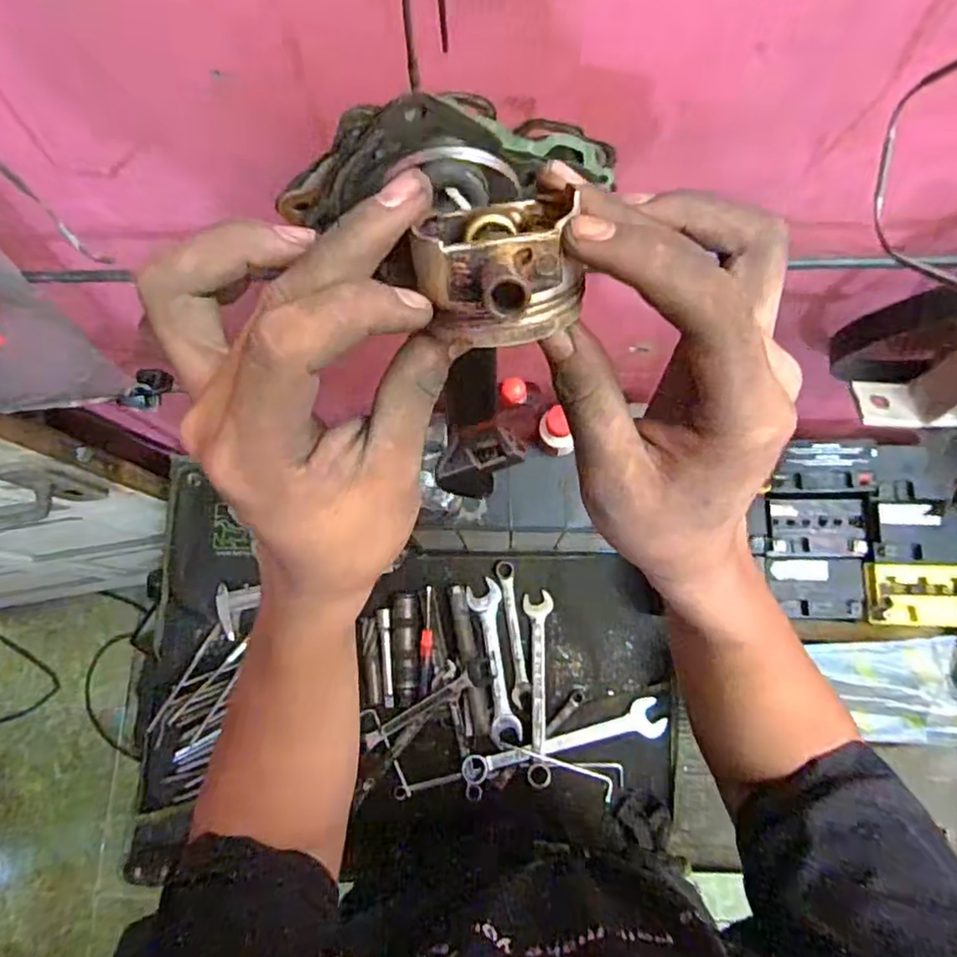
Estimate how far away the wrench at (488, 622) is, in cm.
79.4
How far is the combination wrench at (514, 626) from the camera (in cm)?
80.2
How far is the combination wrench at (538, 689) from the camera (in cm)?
78.1
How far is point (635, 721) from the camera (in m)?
0.76
